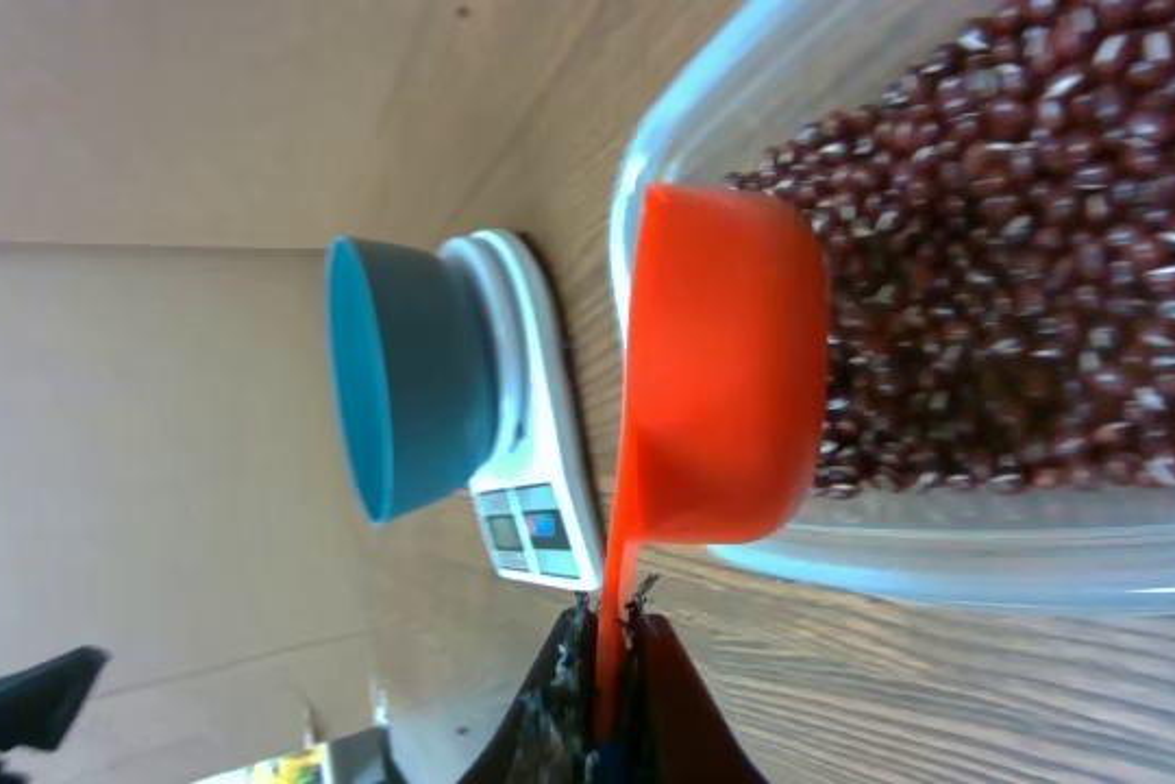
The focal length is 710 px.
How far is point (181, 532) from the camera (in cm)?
103.2
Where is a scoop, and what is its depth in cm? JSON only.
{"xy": [732, 308], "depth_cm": 9.9}
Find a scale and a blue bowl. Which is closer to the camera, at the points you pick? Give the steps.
Scale: at (534, 497), depth ~ 41.0 cm
Blue bowl: at (407, 338), depth ~ 34.3 cm
Compare the depths: 34.3 < 41.0
Closer to the camera: blue bowl
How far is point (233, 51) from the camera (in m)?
0.572
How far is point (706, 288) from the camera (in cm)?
10.0
